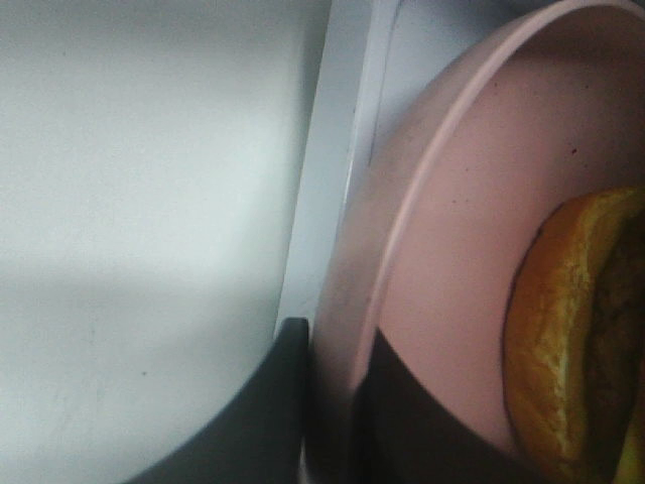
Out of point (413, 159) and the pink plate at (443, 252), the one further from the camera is the pink plate at (443, 252).
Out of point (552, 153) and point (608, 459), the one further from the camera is point (552, 153).
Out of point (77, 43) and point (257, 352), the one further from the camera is point (257, 352).
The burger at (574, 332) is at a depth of 151 mm.
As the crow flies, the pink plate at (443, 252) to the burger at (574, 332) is 45 mm.
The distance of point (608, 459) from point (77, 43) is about 199 mm.
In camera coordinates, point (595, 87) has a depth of 163 mm.
